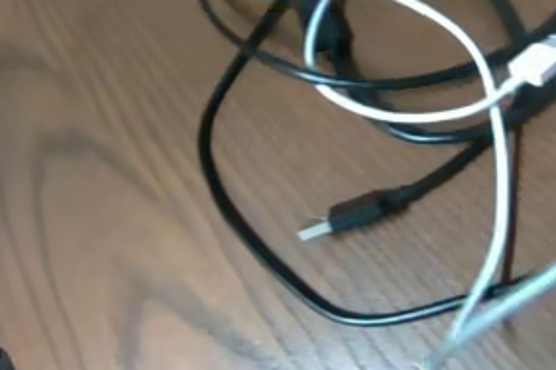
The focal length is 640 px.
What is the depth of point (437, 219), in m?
0.233
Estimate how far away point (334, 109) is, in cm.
26.7
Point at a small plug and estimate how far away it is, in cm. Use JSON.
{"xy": [358, 213], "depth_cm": 24.2}
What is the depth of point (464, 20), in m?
0.252
